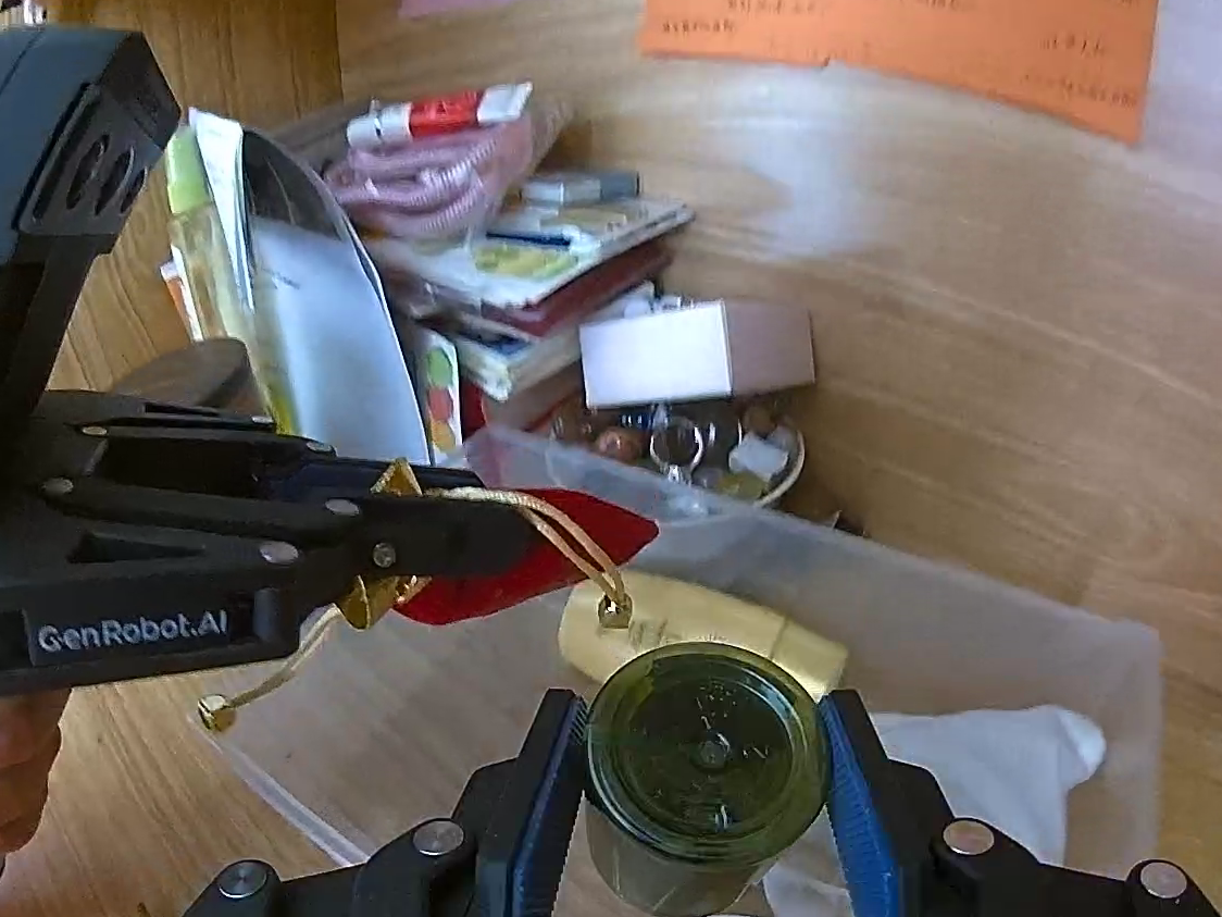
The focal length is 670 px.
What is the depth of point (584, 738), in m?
0.102
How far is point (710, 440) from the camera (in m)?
0.270
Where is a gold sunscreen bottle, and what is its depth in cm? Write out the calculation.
Position in the image: (673, 610)
Opposite edges: (561, 622), (835, 643)
Size in pixels = √((835 - 561)² + (643 - 622)²) = 275 px
Physical size ≈ 9.9 cm
Depth = focal length · physical size / size in pixels = 670 · 9.9 / 275 = 24.1 cm
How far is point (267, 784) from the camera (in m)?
0.138
